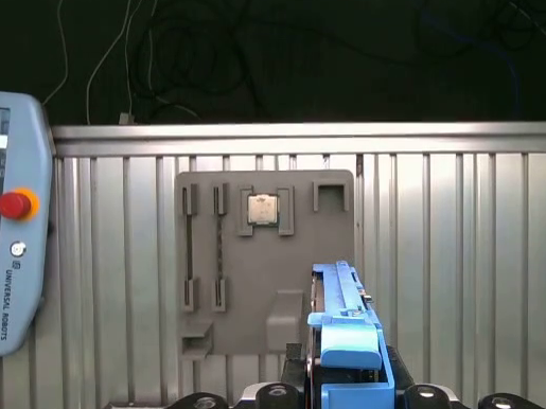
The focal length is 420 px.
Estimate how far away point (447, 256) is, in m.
0.509
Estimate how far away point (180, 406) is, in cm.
9.9
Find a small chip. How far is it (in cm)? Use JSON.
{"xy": [262, 211], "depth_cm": 48.2}
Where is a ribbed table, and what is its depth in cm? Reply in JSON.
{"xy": [511, 259], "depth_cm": 50.9}
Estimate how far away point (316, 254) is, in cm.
49.5
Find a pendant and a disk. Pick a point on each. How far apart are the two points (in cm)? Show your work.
Pendant: at (7, 249), depth ~ 46.5 cm
Disk: at (347, 340), depth ~ 12.5 cm
Gap in the image plane ~ 35.9 cm
Depth gap = 46.5 - 12.5 = 34.0 cm
Distance = sqrt(gap in the image plane**2 + depth gap**2) = sqrt(35.9**2 + 34.0**2) = 49.4 cm
